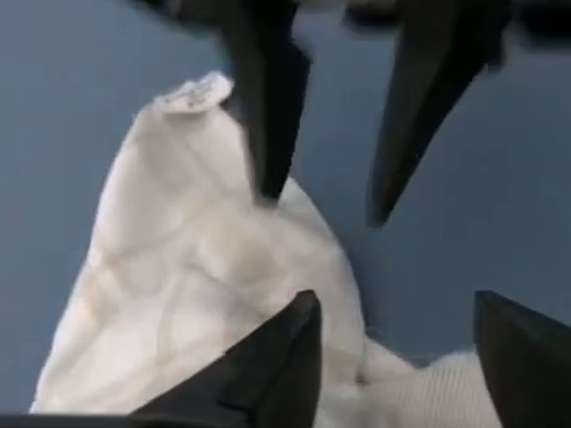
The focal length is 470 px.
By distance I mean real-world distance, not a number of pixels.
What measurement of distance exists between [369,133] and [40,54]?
0.371 meters

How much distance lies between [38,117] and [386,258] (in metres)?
0.335

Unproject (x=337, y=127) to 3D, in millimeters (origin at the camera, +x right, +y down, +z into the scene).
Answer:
(31, -50, 274)

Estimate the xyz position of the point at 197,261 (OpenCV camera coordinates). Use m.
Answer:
(-0.045, 0.025, 0.252)

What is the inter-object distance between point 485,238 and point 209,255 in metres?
0.137

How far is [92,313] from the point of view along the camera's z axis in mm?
256

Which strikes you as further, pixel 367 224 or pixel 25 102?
pixel 25 102

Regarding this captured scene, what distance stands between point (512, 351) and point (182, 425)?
0.062m

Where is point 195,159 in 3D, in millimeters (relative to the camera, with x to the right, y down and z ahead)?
(-51, -32, 289)

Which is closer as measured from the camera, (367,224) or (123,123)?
(367,224)

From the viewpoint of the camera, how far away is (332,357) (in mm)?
186

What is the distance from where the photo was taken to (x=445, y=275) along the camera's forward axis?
19.7 cm

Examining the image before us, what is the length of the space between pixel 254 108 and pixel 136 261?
4.89 inches

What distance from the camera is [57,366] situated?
0.246m

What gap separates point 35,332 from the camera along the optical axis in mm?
276

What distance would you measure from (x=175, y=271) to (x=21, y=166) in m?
0.202

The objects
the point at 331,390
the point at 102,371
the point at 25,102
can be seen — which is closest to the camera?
the point at 331,390

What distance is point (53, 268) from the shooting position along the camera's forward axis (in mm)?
301

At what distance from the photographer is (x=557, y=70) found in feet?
0.769

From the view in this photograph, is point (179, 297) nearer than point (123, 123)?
Yes

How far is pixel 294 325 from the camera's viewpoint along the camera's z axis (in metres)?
0.085

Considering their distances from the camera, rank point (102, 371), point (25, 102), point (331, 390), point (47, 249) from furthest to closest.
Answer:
point (25, 102)
point (47, 249)
point (102, 371)
point (331, 390)

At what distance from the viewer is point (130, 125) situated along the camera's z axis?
35.7 centimetres
